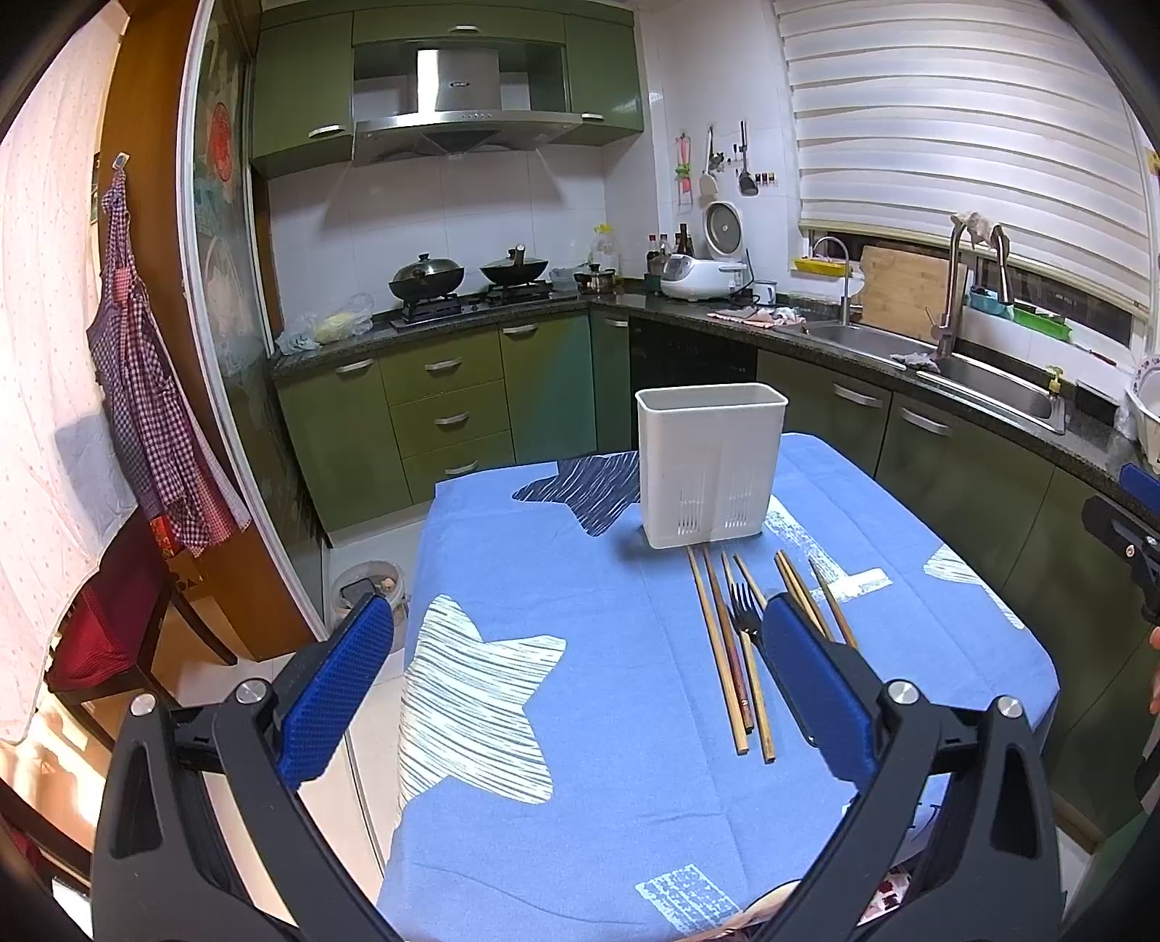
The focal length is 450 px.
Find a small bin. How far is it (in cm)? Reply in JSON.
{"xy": [710, 443], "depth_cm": 40.7}
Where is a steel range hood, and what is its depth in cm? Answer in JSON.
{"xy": [461, 116], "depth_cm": 126.6}
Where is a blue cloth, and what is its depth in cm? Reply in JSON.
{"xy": [662, 832], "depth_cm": 21.1}
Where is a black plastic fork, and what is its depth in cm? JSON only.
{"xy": [747, 616], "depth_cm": 36.8}
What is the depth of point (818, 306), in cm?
136.7
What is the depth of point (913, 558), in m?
0.396
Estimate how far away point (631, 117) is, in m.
1.614
